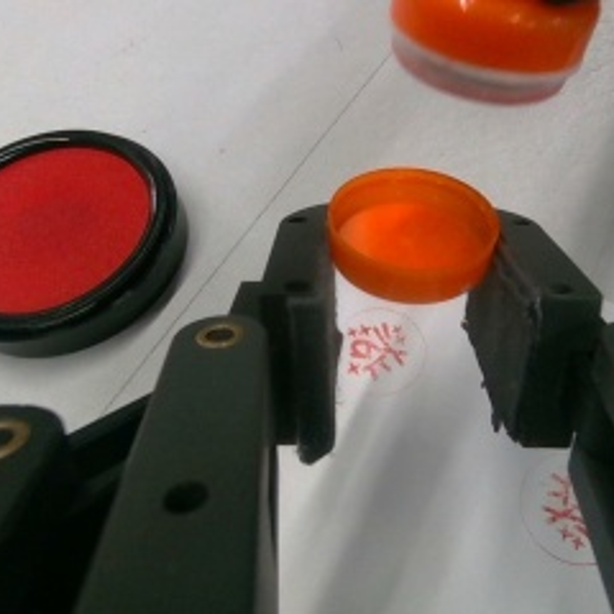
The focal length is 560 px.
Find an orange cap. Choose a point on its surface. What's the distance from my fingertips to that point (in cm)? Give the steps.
Where the fingertips would meet: at (390, 283), depth ~ 10.8 cm
Orange cap: at (413, 223), depth ~ 8.6 cm
Ahead = object depth - fingertip depth = 8.6 - 10.8 = -2.2 cm
Right of the fingertips ~ 0.3 cm
Down from the fingertips ~ -0.8 cm
Distance = sqrt(ahead**2 + right**2 + down**2) = sqrt((-2.2)**2 + 0.3**2 + (-0.8)**2) = 2.4 cm
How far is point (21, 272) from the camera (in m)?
0.14
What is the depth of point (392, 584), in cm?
11.7
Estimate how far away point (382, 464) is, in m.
0.13
